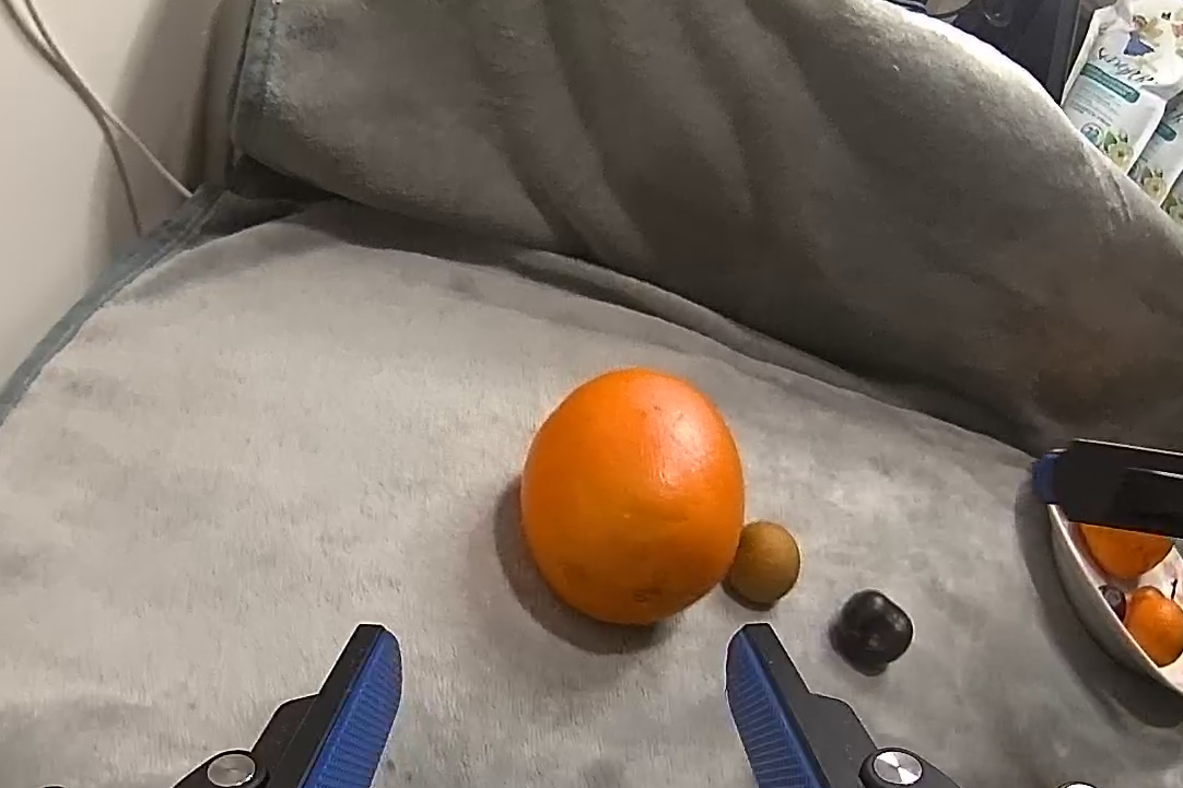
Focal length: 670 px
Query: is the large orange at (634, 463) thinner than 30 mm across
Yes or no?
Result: No.
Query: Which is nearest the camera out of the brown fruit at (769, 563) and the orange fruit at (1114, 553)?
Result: The brown fruit.
